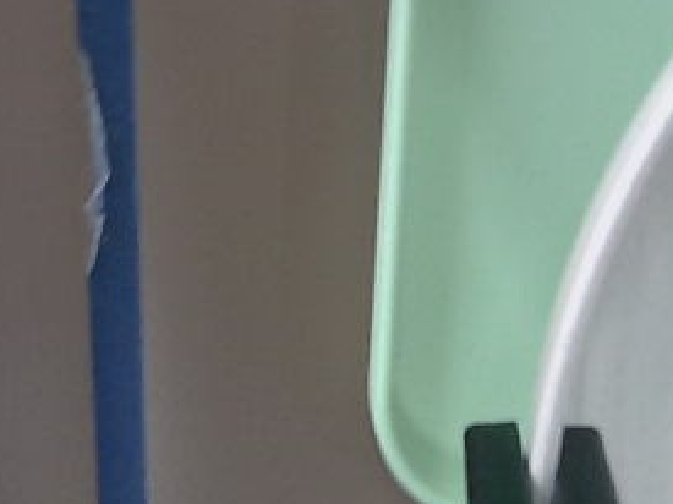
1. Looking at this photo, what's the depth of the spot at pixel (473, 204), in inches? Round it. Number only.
10
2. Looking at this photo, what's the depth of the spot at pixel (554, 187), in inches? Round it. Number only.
10
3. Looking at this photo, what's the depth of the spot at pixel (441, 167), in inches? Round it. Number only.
10
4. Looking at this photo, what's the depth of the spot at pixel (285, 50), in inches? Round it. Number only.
9
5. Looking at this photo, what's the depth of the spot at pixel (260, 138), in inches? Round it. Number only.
9
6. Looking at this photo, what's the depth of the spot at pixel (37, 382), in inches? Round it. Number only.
9
